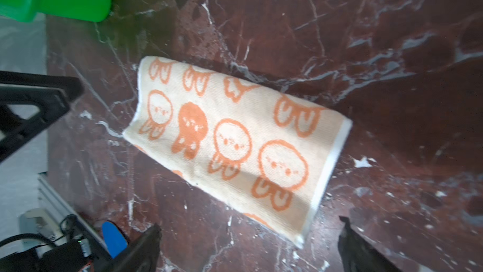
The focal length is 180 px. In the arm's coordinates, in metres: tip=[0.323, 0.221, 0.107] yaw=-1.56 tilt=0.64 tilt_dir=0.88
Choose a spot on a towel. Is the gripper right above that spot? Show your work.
Towel: at (252, 143)
Where the gripper would land: (290, 182)
Error right in the image ≈ -0.039 m
Error up in the image ≈ 0.032 m
Image right, in the arm's axes = (cos(yaw), sin(yaw)) = (cos(-1.56), sin(-1.56)) = (0.011, -1.000)
Image up, in the arm's axes = (-sin(yaw), cos(yaw)) = (1.000, 0.011)
Move = error right * image right + error up * image up = -0.039 * (0.011, -1.000) + 0.032 * (1.000, 0.011) = (0.032, 0.039) m
New position = tip + move = (0.323, 0.221) + (0.032, 0.039) = (0.355, 0.260) m
Length of the move = sqrt(0.032^2 + 0.039^2) = 0.050 m
Lined up (within 0.02 m)? 0.050 >= 0.02, so no
